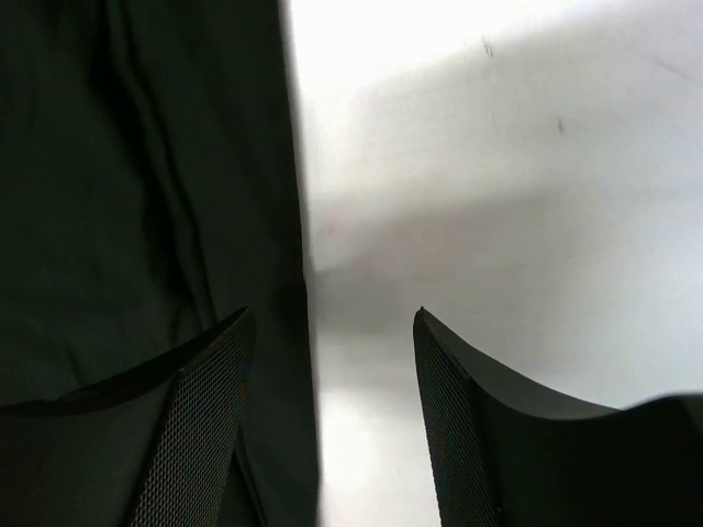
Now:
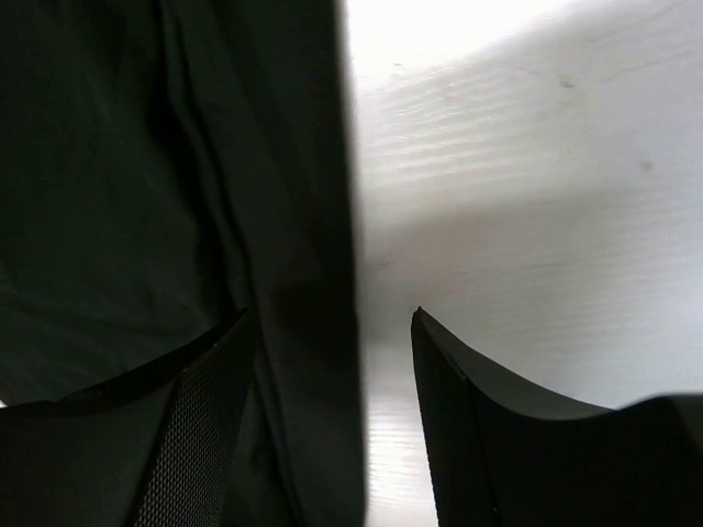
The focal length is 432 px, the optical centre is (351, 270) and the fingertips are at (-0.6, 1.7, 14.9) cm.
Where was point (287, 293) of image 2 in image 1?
[240, 264]
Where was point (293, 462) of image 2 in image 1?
[249, 443]
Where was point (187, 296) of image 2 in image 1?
[133, 265]
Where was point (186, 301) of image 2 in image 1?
[132, 269]
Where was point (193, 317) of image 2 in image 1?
[140, 287]
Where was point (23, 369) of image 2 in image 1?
out of view
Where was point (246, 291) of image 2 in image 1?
[195, 259]
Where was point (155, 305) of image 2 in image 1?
[100, 276]
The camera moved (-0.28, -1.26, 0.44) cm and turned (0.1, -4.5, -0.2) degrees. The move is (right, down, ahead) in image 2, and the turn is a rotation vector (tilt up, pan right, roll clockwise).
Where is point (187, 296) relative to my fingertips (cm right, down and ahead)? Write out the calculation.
Same point in image 1: (133, 265)
Lens distortion: small
Corrected for the turn = (133, 265) rotated by (-0.1, 4.5, 0.2) degrees = (174, 265)
Disparity in y = 265 − 296 = -31 px
Pixels from centre = 265 − 270 = -5 px
Depth = (focal length × move down − pixels from centre × move ahead) / disparity = (432 × (-1.26) − (-5) × 0.44) / (-31) = (-544.32 − (-2.2)) / (-31) = -542.12 / (-31) = 17.5 cm
Right of the camera = (x − centre x) × depth / focal length = (187 − 351) × 17.5 / 432 = -6.6 cm
Down from the camera = (y − centre y) × depth / focal length = (296 − 270) × 17.5 / 432 = 1.1 cm
Offset = (right, down, depth) − fingertips = (-6.6, 1.1, 17.5) − (-0.6, 1.7, 14.9) = (-6.0, -0.6, 2.6) cm
Would the fingertips close on that exact spot? no
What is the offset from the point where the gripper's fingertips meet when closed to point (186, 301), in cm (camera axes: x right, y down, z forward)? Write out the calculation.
Same point in image 1: (132, 269)
Lens distortion: small
Corrected for the turn = (132, 269) rotated by (-0.1, 4.5, 0.2) degrees = (173, 269)
Disparity in y = 269 − 301 = -32 px
Pixels from centre = 269 − 270 = -1 px
Depth = (focal length × move down − pixels from centre × move ahead) / disparity = (432 × (-1.26) − (-1) × 0.44) / (-32) = (-544.32 − (-0.44)) / (-32) = -543.88 / (-32) = 17.0 cm
Right of the camera = (x − centre x) × depth / focal length = (186 − 351) × 17.0 / 432 = -6.5 cm
Down from the camera = (y − centre y) × depth / focal length = (301 − 270) × 17.0 / 432 = 1.2 cm
Offset = (right, down, depth) − fingertips = (-6.5, 1.2, 17.0) − (-0.6, 1.7, 14.9) = (-5.9, -0.5, 2.1) cm
Would the fingertips close on that exact spot? no
